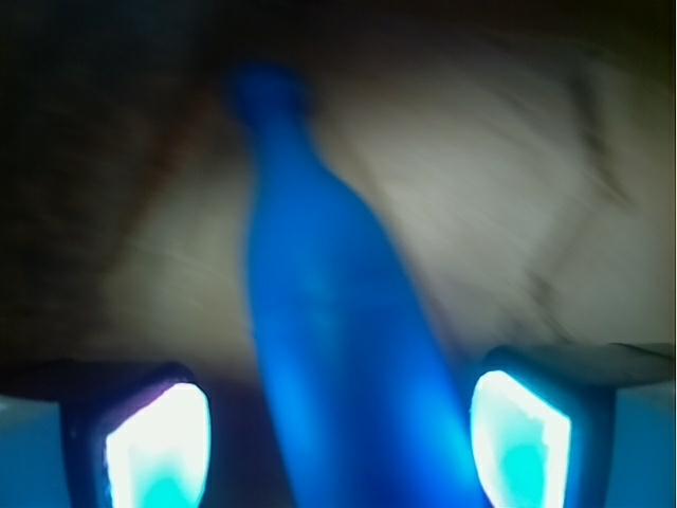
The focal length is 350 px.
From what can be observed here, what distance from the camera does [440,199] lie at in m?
0.09
